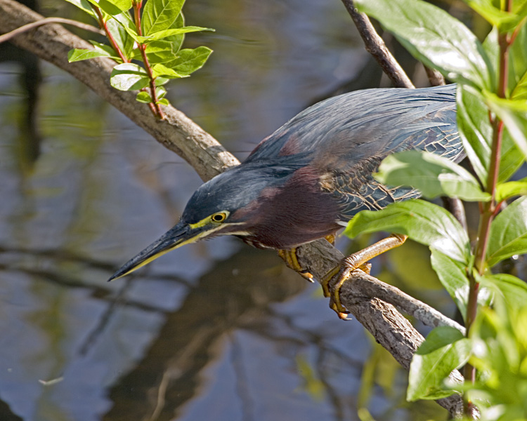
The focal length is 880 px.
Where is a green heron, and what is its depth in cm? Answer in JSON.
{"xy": [317, 175], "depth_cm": 58.5}
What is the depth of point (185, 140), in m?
0.68
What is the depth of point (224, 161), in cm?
66.5
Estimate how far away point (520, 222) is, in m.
0.38
